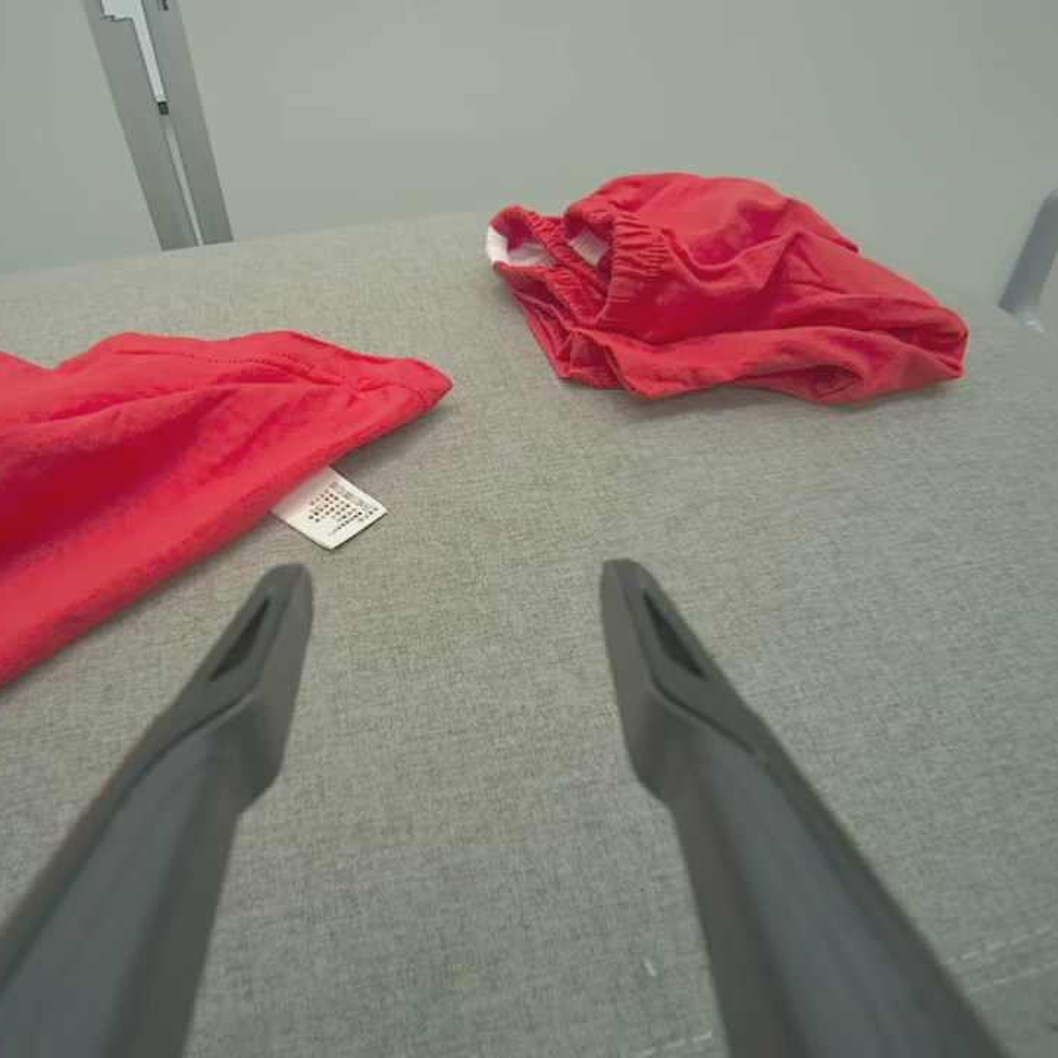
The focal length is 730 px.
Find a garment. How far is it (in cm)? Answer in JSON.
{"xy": [694, 288], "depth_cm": 27.1}
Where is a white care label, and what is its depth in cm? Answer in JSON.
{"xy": [328, 509], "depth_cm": 24.6}
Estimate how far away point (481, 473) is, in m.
0.259
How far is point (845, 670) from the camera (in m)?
0.201
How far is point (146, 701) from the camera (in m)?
0.201
